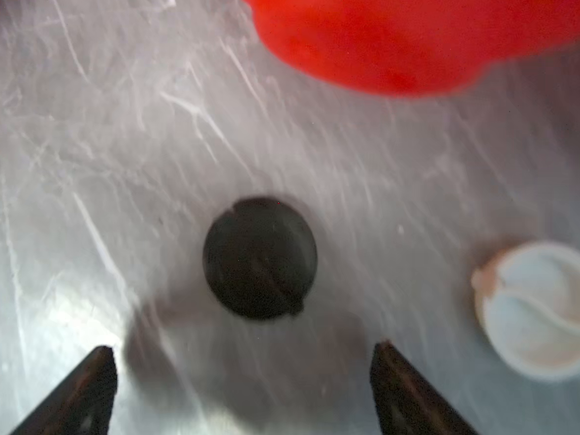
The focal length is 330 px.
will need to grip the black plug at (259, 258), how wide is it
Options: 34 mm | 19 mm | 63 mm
34 mm
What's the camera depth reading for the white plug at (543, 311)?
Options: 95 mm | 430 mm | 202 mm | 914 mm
95 mm
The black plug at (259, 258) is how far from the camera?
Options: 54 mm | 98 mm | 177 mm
98 mm
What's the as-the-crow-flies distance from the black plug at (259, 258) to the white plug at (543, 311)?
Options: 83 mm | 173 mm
83 mm
